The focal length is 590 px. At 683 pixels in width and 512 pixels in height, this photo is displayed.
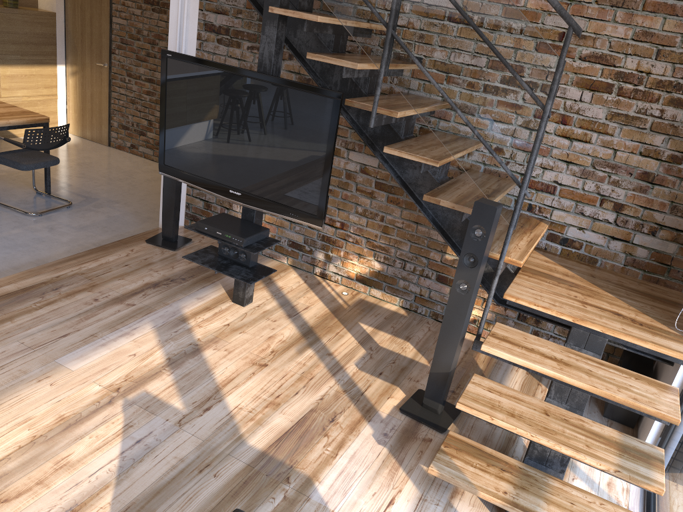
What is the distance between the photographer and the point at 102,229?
5.19 metres

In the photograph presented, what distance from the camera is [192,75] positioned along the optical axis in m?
3.40

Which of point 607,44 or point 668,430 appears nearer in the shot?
point 668,430

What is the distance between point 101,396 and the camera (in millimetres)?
2875

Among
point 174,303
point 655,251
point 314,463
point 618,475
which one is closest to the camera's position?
point 618,475

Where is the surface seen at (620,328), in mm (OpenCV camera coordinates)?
(1335, 303, 2829)

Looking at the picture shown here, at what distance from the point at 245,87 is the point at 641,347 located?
8.00 ft

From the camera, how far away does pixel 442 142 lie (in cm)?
284

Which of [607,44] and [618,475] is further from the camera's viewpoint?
[607,44]

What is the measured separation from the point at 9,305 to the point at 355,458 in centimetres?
223

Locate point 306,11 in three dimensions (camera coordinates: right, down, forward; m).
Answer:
(-0.21, -1.51, 3.53)

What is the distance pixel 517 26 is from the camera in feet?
8.36

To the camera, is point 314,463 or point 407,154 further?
point 407,154

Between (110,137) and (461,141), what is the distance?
19.7 ft

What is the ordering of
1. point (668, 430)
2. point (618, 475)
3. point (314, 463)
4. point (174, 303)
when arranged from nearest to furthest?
point (618, 475) < point (314, 463) < point (668, 430) < point (174, 303)

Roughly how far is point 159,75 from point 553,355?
5.78 metres

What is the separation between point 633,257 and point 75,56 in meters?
6.89

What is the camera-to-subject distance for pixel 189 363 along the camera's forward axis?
3245 millimetres

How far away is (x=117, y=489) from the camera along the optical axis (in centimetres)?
238

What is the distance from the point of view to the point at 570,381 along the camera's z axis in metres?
2.69

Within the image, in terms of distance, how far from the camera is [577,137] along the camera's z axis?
11.3 ft

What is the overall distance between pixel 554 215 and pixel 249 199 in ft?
6.11

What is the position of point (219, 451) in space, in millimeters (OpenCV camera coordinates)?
(-552, 842, 2668)
